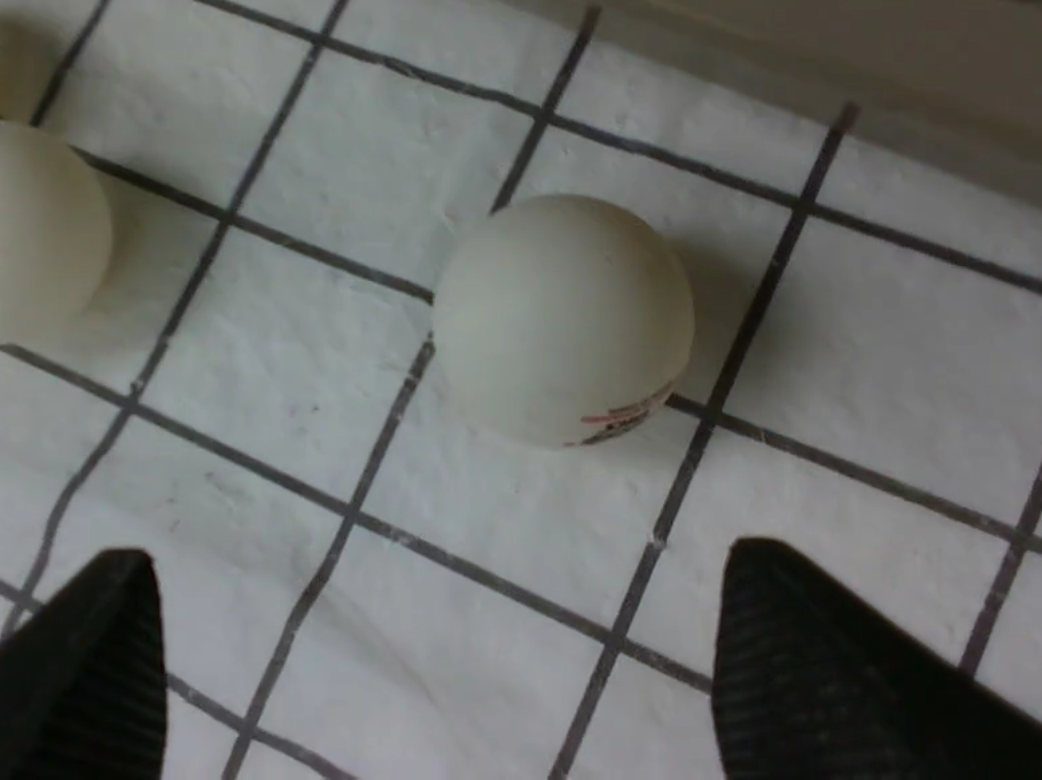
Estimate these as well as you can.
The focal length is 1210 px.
### What distance is the plain ball at (561, 300) from the camera at? No need to be exact.
176 mm.

### How wide is the plain ball at (561, 300) where the fingers would close on it? No need to be exact.
38 mm.

